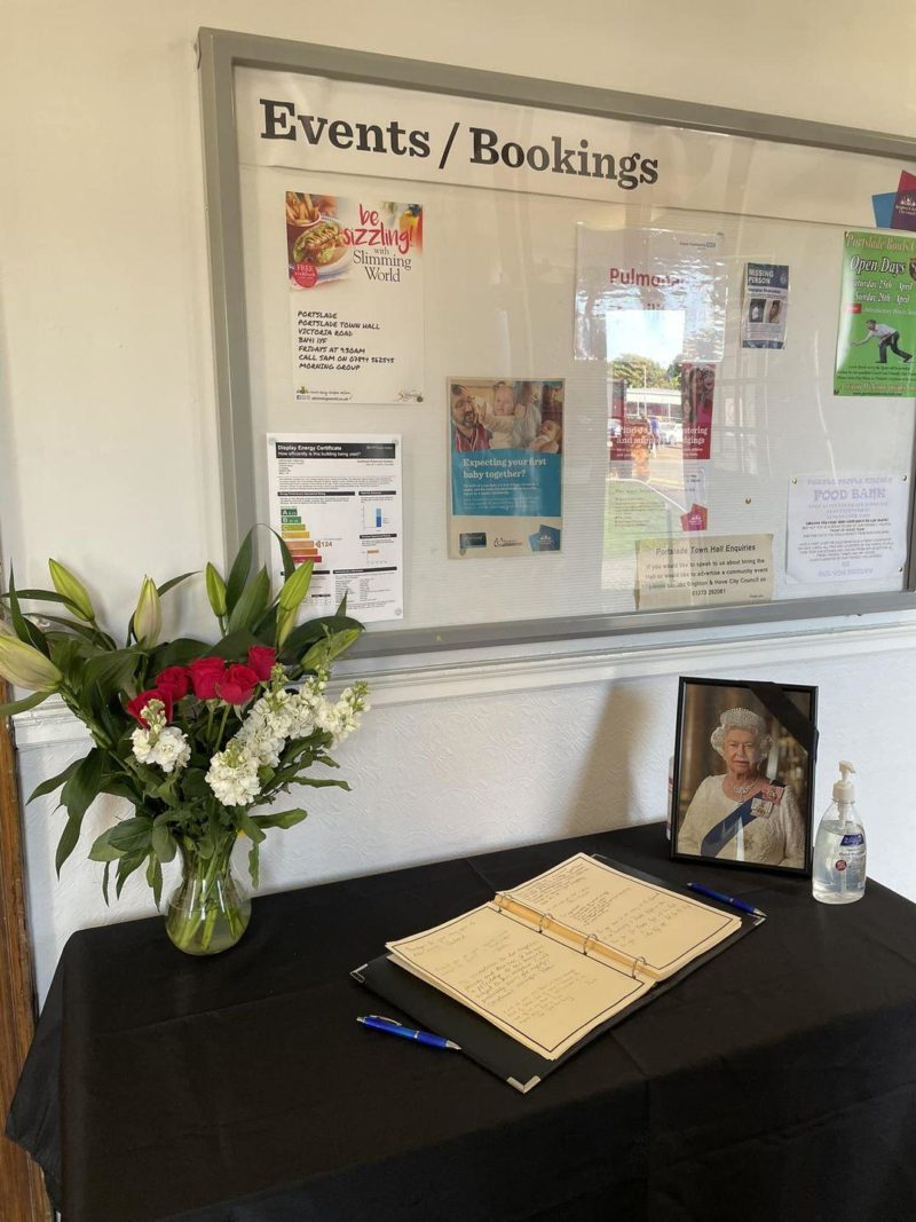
- camera proximity the spot at pixel (697, 771) vs the book of condolence: the book of condolence
- the cream handwritten page at (519, 978) z distance from camera: 1.32m
- the hand sanitiser bottle at (839, 846) distance to camera: 1.50m
- the glass vase depth (from camera): 1.39m
- Euclidean the framed photograph of the queen at (745, 773)–the hand sanitiser bottle at (839, 846): 0.16m
